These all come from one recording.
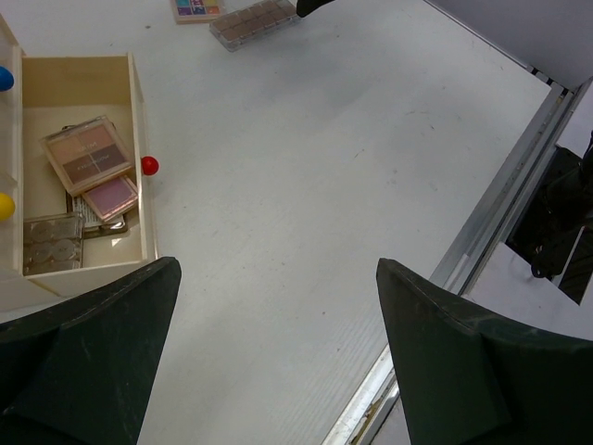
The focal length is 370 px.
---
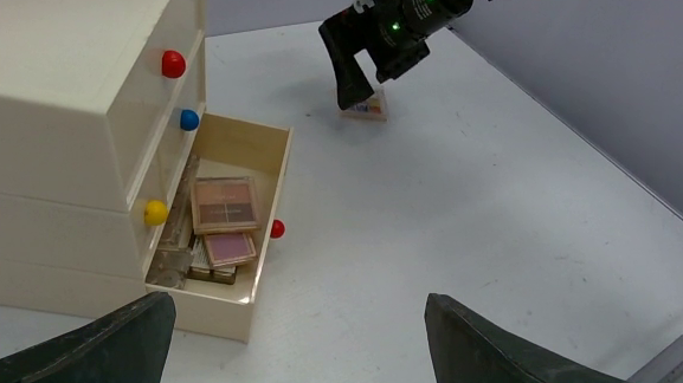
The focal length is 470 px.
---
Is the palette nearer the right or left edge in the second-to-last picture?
left
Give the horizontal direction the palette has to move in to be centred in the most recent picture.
right
